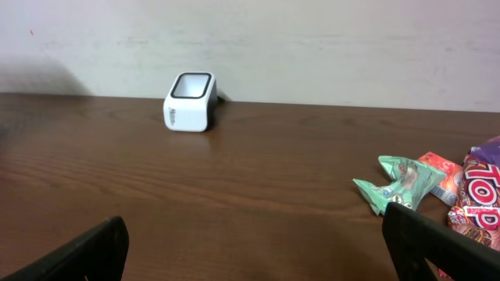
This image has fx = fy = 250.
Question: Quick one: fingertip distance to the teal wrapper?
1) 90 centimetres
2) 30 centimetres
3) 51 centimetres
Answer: 2)

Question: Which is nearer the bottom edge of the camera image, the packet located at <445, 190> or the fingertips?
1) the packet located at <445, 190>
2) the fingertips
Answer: 2)

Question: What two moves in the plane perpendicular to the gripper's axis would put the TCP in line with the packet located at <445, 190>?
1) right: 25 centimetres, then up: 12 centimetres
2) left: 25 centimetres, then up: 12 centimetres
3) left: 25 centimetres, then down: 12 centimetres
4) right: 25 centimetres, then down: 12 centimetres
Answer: 4)

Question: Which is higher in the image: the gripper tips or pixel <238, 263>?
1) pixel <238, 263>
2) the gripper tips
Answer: 2)

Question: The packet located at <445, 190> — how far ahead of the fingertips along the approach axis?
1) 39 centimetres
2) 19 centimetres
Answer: 2)

